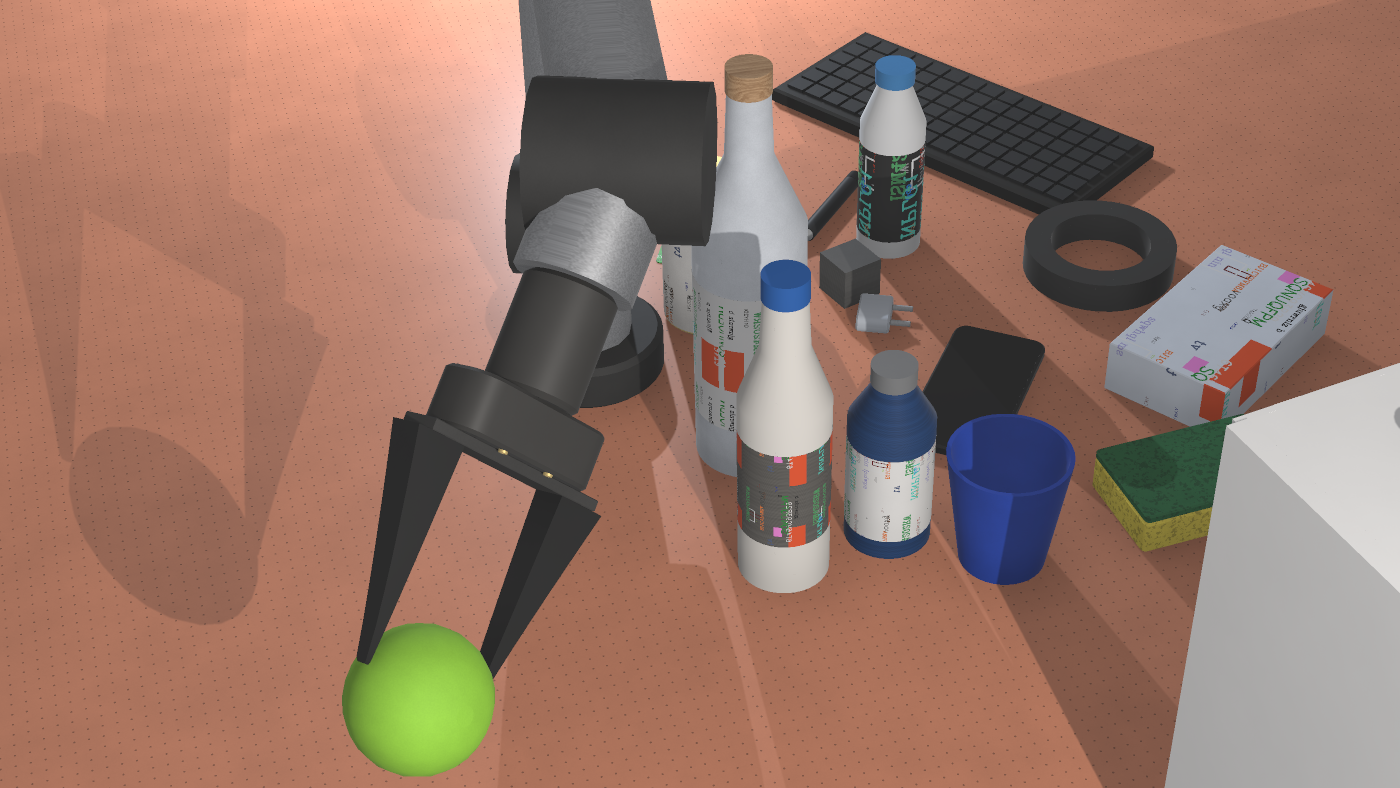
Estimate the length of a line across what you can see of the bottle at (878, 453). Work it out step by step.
Real size ≈ 5.6 cm
Edges: (846, 452), (934, 456)
Size in pixels = √((934 − 846)² + (456 − 452)²) = 88 px
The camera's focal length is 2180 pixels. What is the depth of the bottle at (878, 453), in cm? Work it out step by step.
Depth = focal length × real size / size in pixels = 2180 × 5.6 / 88 = 138.7 cm
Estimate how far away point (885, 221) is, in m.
1.68
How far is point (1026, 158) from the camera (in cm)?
177.9
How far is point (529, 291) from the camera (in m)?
1.08
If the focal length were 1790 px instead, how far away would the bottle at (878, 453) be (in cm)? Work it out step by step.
Depth = focal length × real size / size in pixels = 1790 × 5.6 / 88 = 113.9 cm
